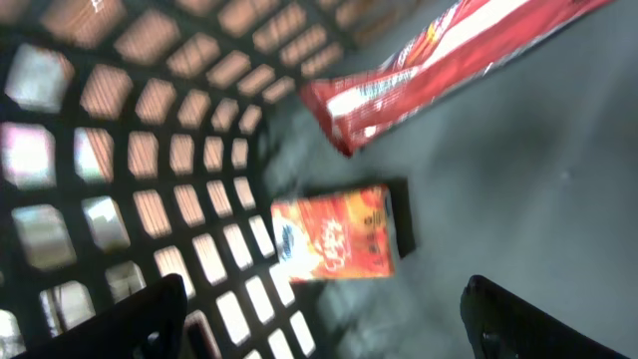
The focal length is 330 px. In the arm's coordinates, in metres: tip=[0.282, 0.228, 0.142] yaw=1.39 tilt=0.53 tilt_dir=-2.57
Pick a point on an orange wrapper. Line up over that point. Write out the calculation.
Orange wrapper: at (333, 228)
Spot straight below the gripper: (382, 229)
Offset right in the picture ≈ -0.028 m
Offset up in the picture ≈ -0.001 m
Picture right, in the arm's axes = (cos(yaw), sin(yaw)) = (cos(1.39), sin(1.39)) = (0.180, 0.984)
Picture up, in the arm's axes = (-sin(yaw), cos(yaw)) = (-0.984, 0.180)
Move = offset right × picture right + offset up × picture up = -0.028 × (0.180, 0.984) + (-0.001) × (-0.984, 0.180) = (-0.004, -0.028) m
New position = tip + move = (0.282, 0.228) + (-0.004, -0.028) = (0.278, 0.200) m
Length of the move = √((-0.004)² + (-0.028)²) = 0.028 m
Lined up to begin with (within 0.02 m)? 0.028 ≥ 0.02, so no
